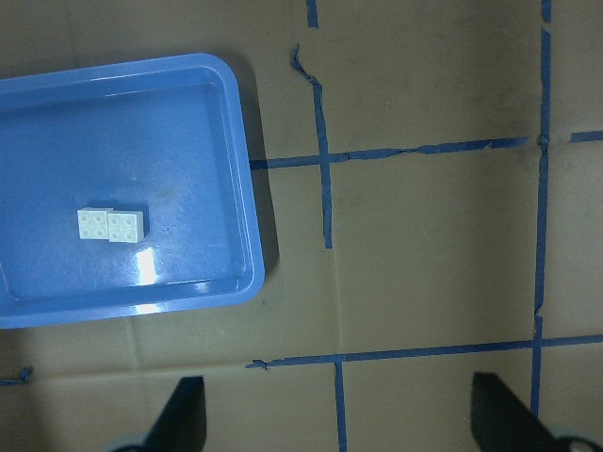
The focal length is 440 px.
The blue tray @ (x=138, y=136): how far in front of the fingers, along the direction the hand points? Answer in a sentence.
The remaining forward travel before the fingers are even with the blue tray @ (x=138, y=136) is 12.9 inches.
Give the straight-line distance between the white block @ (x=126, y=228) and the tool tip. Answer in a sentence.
The distance from the fingertips to the white block @ (x=126, y=228) is 15.0 inches.
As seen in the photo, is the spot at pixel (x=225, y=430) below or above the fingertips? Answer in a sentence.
In the photo, the spot at pixel (x=225, y=430) is below the fingertips.
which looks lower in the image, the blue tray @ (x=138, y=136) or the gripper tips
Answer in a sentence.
In the image, the gripper tips appear lower than the blue tray @ (x=138, y=136).
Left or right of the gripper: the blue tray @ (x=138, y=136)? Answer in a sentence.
In the photo, the blue tray @ (x=138, y=136) is found to the left of the gripper.
